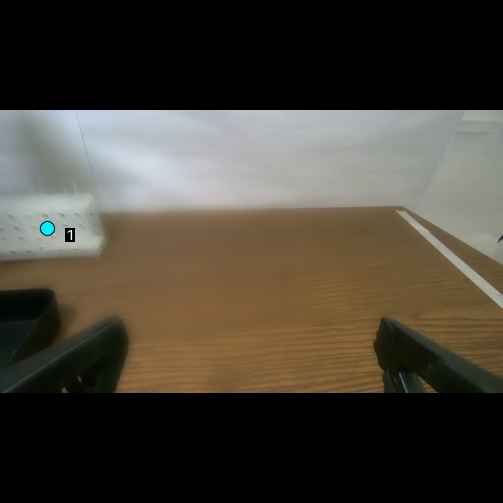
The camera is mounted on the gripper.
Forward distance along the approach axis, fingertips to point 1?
approx. 0.260 m

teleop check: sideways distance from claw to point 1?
left 0.332 m

